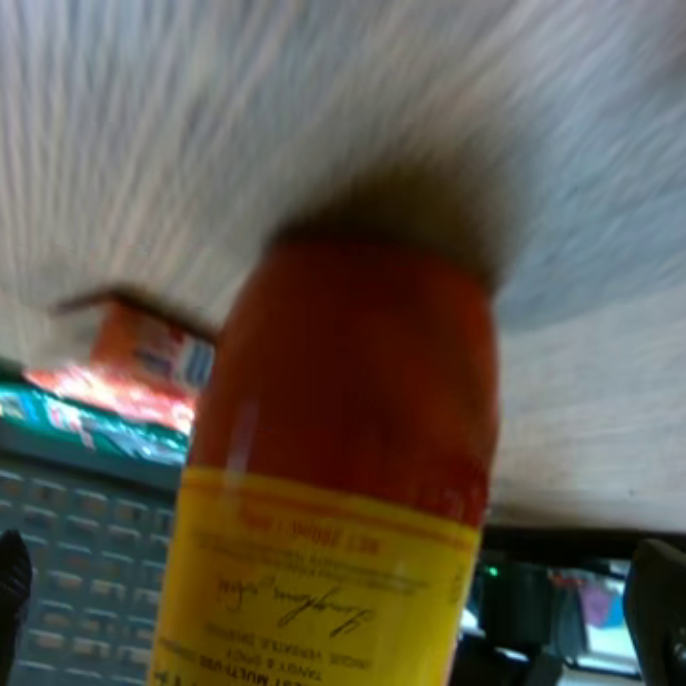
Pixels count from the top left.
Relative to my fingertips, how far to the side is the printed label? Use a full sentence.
The lateral move that lines the hand up with the printed label is 1 millimetre to the left.
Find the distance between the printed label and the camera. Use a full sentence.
Seen from the camera, the printed label lies at a depth of 97 millimetres.
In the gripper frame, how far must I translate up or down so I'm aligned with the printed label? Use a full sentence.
In the wrist camera image, the vertical offset of the printed label from the gripper's pointing line is 4 millimetres down.
